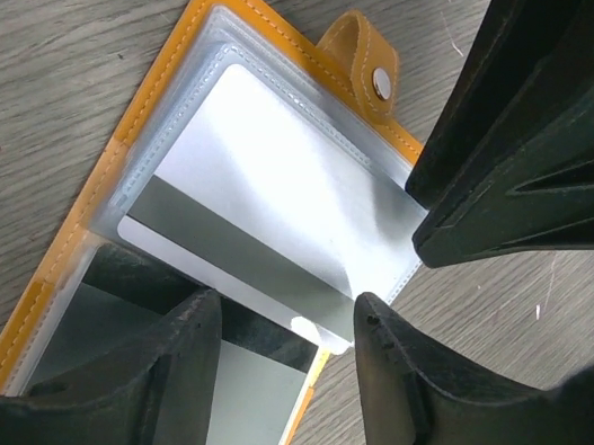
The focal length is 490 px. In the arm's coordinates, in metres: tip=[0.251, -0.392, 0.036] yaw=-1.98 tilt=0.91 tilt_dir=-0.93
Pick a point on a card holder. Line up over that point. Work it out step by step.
Card holder: pixel (245, 201)
Spot straight below the gripper: (274, 295)
Gap right in the image ≈ -0.011 m
Gap up in the image ≈ 0.030 m
Image right, in the arm's axes = (cos(yaw), sin(yaw)) = (cos(-1.98), sin(-1.98)) = (-0.398, -0.917)
Image up, in the arm's axes = (-sin(yaw), cos(yaw)) = (0.917, -0.398)
Move = gap right × image right + gap up × image up = -0.011 × (-0.398, -0.917) + 0.030 × (0.917, -0.398) = (0.032, -0.002) m
New position = tip + move = (0.251, -0.392) + (0.032, -0.002) = (0.283, -0.394) m
Length of the move = √(0.032² + (-0.002)²) = 0.032 m
Lined up already (within 0.02 m)? 0.032 ≥ 0.02, so no
